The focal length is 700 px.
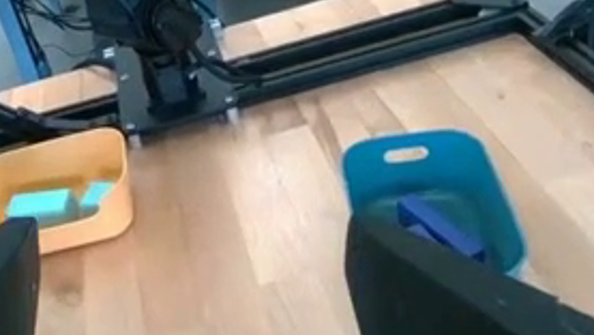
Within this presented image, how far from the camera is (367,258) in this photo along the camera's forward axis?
108mm

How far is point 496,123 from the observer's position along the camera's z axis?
67.2 cm

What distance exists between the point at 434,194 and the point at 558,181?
0.097 m

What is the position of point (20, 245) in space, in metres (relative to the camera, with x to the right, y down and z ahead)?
(-0.035, 0.010, 0.085)

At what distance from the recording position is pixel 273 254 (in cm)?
58.0

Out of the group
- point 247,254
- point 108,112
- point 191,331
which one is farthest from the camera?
point 108,112

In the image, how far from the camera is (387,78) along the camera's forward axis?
0.756 metres

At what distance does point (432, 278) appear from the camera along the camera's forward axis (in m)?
0.090

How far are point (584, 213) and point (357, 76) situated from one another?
27.0 cm

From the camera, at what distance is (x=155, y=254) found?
594 millimetres

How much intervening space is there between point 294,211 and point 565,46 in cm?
31.8

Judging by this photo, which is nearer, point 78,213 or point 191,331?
point 191,331

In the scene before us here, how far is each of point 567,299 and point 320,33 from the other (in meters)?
0.419

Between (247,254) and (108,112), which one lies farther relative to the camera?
(108,112)

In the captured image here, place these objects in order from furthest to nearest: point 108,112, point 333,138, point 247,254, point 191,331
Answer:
point 108,112 > point 333,138 > point 247,254 > point 191,331

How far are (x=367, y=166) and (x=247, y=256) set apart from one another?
0.121 m

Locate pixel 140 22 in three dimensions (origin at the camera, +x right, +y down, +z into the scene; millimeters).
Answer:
(-148, -138, 645)

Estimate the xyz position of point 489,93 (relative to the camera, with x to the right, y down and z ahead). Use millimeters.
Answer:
(177, -71, 710)

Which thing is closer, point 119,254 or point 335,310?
point 335,310

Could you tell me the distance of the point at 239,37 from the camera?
0.854 m

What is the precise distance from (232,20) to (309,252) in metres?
2.131

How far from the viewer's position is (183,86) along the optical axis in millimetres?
734

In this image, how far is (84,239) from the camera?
605mm
